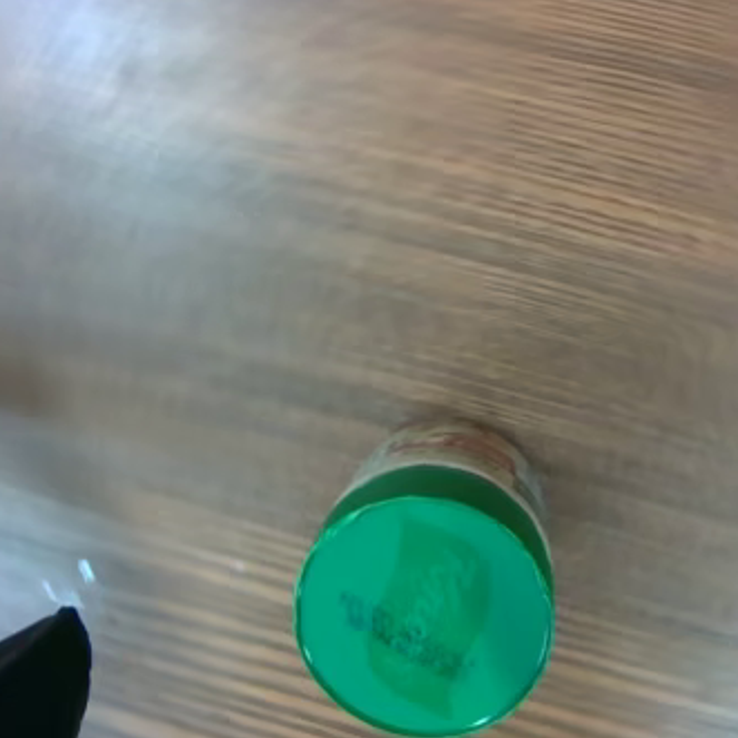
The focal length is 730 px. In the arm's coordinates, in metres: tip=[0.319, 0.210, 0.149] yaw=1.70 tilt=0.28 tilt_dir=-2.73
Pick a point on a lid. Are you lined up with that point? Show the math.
Lid: pixel (424, 609)
Where the gripper would land: (464, 480)
Offset right in the picture: about -0.009 m
Offset up in the picture: about -0.027 m
Picture right, in the arm's axes = (cos(yaw), sin(yaw)) = (cos(1.70), sin(1.70)) = (-0.129, 0.992)
Picture up, in the arm's axes = (-sin(yaw), cos(yaw)) = (-0.992, -0.129)
Move = offset right * picture right + offset up * picture up = -0.009 * (-0.129, 0.992) + (-0.027) * (-0.992, -0.129) = (0.028, -0.005) m
Goal = tip + move = (0.319, 0.210) + (0.028, -0.005) = (0.347, 0.205) m
Distance to move = sqrt(0.028^2 + (-0.005)^2) = 0.028 m
Lined up (within 0.02 m)? 0.028 >= 0.02, so no
